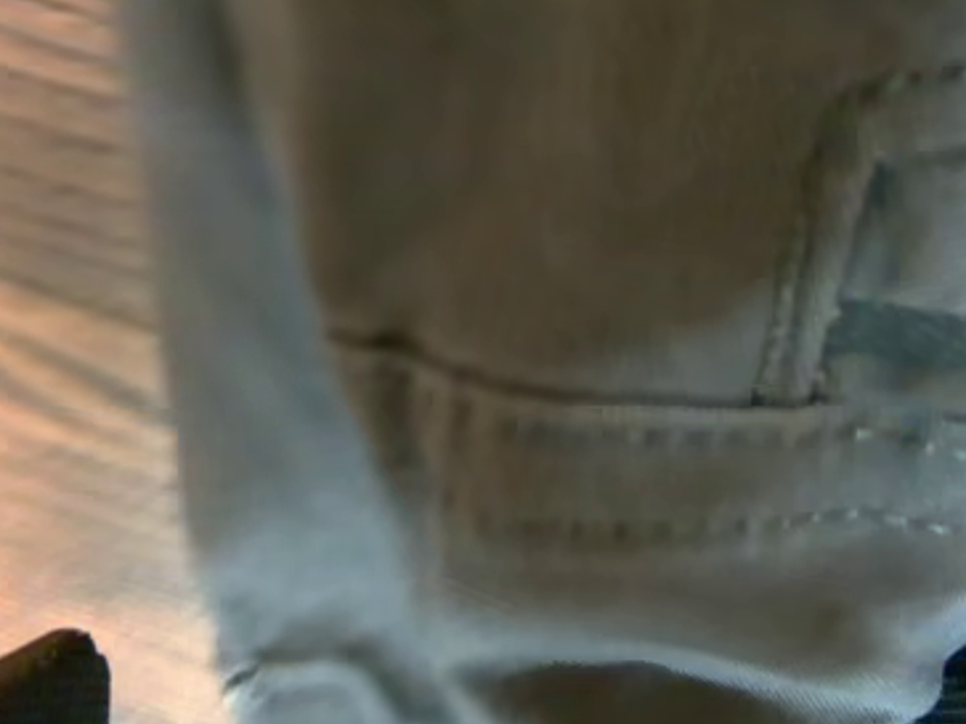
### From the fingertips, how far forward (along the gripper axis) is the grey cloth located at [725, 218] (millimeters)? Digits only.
16

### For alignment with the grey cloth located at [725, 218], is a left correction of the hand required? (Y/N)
N

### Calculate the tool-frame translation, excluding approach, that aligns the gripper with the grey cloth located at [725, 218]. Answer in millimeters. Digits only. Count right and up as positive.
(22, 48)

